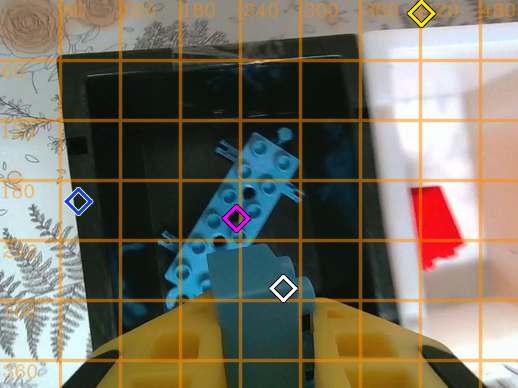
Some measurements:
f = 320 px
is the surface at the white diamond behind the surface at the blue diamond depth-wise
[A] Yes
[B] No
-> B
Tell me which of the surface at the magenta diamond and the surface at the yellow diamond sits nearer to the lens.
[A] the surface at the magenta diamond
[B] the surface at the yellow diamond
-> A
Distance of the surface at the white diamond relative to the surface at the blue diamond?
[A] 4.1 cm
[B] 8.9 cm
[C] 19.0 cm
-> B
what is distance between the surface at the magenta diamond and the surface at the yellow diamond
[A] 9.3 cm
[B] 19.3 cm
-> B
